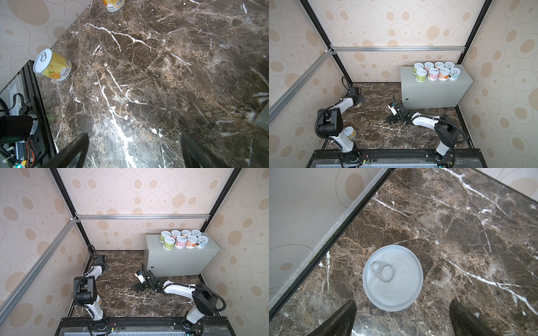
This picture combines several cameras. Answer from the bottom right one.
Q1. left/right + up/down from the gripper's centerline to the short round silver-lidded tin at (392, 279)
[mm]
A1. 11 millimetres left, 6 millimetres up

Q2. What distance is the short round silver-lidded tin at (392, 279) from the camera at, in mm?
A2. 119 millimetres

